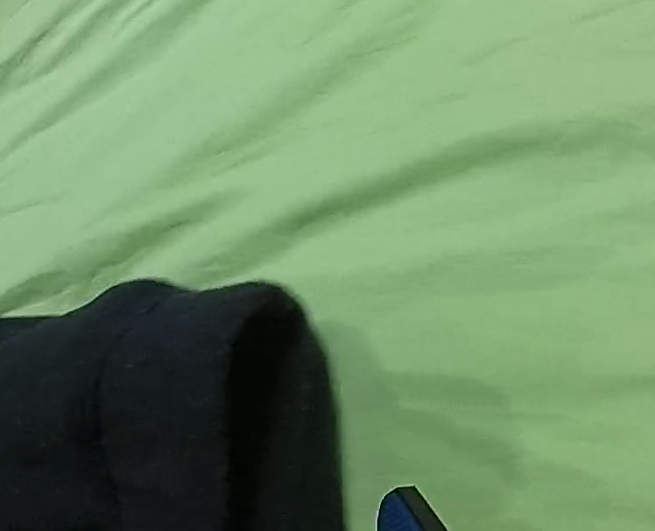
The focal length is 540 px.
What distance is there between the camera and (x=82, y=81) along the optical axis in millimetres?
279

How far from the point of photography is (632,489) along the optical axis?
0.419 ft

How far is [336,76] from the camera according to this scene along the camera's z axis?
0.223 m

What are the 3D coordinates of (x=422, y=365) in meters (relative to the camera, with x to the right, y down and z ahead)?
(0.030, 0.029, 0.163)

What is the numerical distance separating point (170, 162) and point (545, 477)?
7.57 inches

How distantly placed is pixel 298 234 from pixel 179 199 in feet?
0.188

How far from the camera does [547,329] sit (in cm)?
15.6

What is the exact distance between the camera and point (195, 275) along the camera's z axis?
0.201 meters

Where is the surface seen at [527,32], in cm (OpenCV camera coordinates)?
(9.0, -9.9, 20.3)

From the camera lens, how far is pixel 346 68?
8.84 inches

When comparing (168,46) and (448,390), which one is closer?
(448,390)

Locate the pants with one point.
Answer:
(155, 495)

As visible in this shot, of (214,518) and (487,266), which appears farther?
(487,266)

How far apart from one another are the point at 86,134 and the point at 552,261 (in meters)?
0.229

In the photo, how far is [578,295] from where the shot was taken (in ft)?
0.516

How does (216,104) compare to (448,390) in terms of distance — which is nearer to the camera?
(448,390)

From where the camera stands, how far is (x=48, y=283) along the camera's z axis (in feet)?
0.713

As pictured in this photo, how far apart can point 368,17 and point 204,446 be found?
0.661 feet
